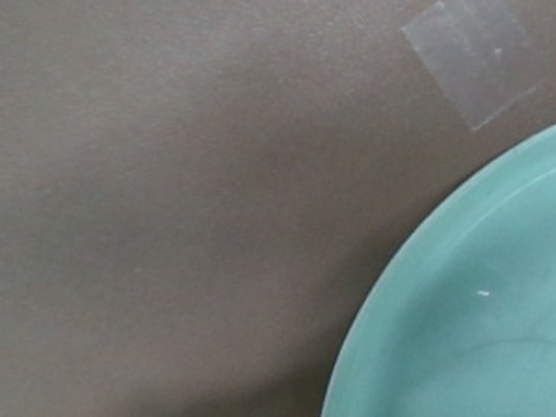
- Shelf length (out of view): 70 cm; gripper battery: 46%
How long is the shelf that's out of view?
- 70 cm
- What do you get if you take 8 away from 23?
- Taking 8 away from 23 leaves 15.
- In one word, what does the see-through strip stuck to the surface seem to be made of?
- Plastic
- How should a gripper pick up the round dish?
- Gently, by its rim
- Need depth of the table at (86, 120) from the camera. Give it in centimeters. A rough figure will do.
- Along the camera's viewing axis, the table at (86, 120) is 17 centimeters out.
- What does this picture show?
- Part of a shiny, round, blue-green dish sits on a plain brownish-grey surface, with a piece of clear tape nearby.
